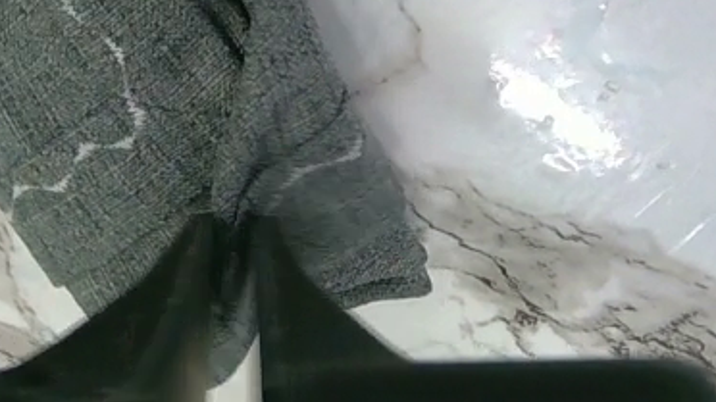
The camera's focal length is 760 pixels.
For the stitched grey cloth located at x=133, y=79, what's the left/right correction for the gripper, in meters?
The left/right displacement of the stitched grey cloth located at x=133, y=79 relative to the tool tip is 0.019 m left.
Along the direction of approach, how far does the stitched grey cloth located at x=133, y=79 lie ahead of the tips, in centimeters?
To be level with the stitched grey cloth located at x=133, y=79, the gripper must still advance 2.0 cm.
